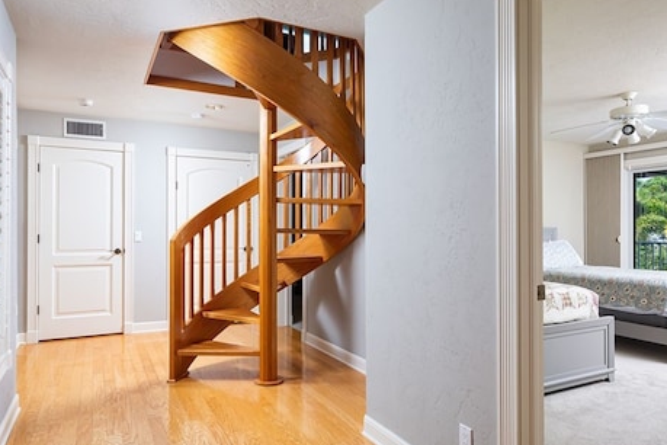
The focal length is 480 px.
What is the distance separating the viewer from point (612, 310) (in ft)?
15.4

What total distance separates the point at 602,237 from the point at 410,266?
5.70m

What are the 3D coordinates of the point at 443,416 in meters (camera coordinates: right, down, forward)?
(0.48, 0.84, 2.14)

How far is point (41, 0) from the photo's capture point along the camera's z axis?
2513 millimetres

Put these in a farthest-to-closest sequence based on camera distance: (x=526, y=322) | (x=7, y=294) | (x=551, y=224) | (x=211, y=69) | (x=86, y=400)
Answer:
(x=551, y=224), (x=211, y=69), (x=86, y=400), (x=7, y=294), (x=526, y=322)

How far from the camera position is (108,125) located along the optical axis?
5238 mm

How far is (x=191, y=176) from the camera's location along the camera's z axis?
5.65 metres

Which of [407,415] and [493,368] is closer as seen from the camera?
[493,368]

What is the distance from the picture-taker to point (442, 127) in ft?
6.98

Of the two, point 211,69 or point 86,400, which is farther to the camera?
point 211,69

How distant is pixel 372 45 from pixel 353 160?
879 millimetres

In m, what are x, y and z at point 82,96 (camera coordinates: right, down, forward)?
(-2.31, -1.16, 4.38)

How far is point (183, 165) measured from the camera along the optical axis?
5.60m

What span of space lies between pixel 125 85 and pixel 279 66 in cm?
177

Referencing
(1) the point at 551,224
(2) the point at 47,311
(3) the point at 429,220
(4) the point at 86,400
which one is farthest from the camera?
(1) the point at 551,224

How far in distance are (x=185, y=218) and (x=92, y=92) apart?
5.98 ft

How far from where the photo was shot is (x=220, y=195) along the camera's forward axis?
5.79m

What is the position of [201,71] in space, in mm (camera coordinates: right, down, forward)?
(-1110, -1263, 3995)

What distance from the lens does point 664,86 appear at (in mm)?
4272

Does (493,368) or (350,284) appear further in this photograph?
(350,284)

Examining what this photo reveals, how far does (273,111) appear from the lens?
143 inches

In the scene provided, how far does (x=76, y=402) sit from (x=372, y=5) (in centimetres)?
313

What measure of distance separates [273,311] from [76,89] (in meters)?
2.62
